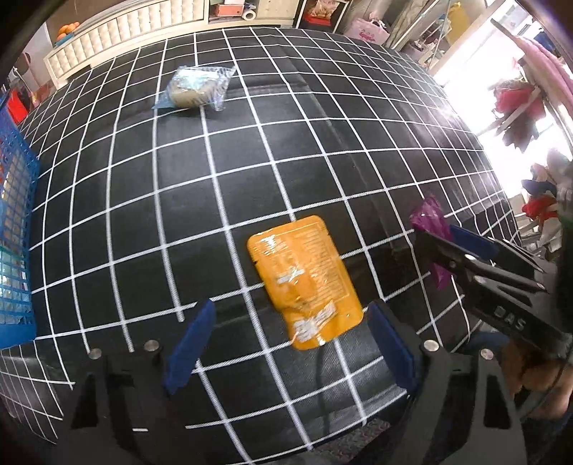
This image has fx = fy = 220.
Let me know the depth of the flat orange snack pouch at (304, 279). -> About 143mm
